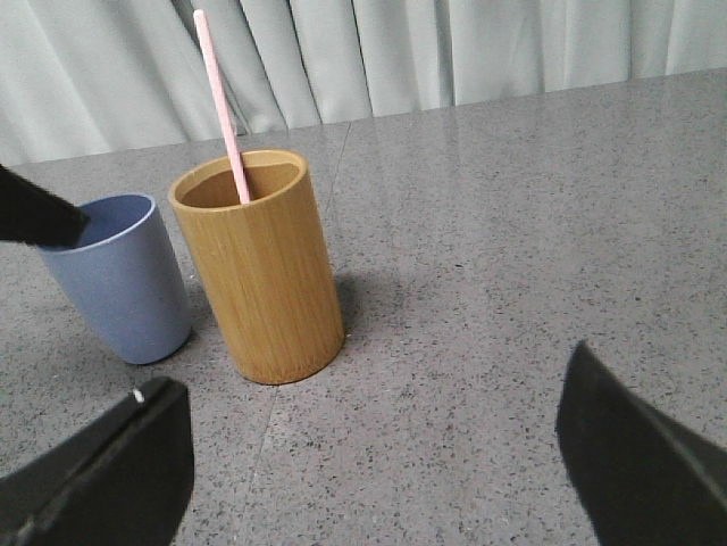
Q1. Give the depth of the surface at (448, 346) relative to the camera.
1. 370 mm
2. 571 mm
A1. 1. 370 mm

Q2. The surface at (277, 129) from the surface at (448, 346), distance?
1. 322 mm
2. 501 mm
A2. 2. 501 mm

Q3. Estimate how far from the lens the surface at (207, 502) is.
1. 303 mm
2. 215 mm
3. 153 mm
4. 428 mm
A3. 1. 303 mm

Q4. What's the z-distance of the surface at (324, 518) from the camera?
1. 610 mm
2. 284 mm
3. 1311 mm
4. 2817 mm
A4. 2. 284 mm

